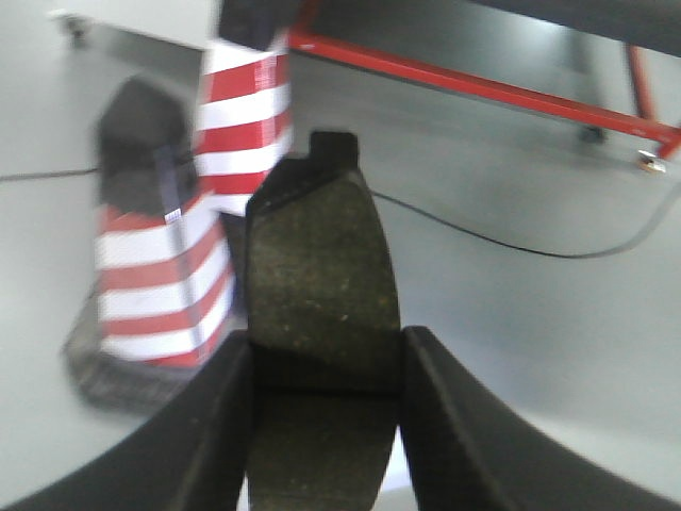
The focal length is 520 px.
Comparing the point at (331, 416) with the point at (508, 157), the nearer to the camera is the point at (331, 416).
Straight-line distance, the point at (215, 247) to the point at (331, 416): 0.797 m.
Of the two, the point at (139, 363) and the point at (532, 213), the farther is the point at (532, 213).
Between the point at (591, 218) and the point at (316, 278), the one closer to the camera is the point at (316, 278).
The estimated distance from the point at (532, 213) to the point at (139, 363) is 1.104 m.
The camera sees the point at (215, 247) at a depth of 0.891 m.
